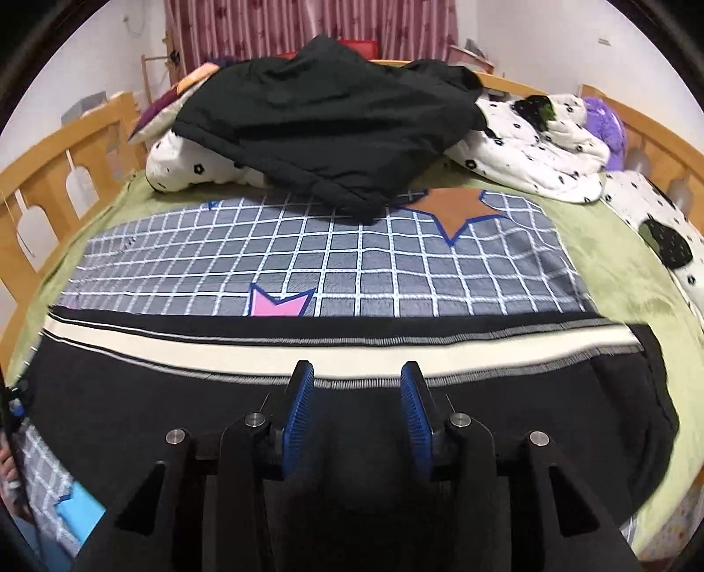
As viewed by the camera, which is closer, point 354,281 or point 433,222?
point 354,281

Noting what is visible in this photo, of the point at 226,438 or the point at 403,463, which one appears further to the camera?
the point at 403,463

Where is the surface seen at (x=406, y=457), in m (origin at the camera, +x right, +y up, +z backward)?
(0.035, -0.111, -0.165)

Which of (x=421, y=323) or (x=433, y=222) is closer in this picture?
(x=421, y=323)

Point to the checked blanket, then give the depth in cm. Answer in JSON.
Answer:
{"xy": [352, 264], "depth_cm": 33.0}

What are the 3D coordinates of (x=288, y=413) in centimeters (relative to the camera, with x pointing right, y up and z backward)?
(-2.2, -3.7, -8.0)

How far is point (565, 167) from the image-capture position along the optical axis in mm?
533

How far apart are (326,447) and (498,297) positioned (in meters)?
0.25

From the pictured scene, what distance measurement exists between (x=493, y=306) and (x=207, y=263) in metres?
0.38

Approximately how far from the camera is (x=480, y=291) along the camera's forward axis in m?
0.30

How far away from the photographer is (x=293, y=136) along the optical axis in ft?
1.16

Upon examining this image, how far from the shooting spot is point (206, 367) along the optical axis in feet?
0.72

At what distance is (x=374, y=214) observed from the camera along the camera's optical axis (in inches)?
14.89

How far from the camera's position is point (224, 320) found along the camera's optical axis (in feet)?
0.86

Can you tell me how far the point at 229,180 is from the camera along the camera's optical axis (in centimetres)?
49.1

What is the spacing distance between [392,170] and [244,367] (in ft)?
1.04

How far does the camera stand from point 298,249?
356 mm

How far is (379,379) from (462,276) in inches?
7.09
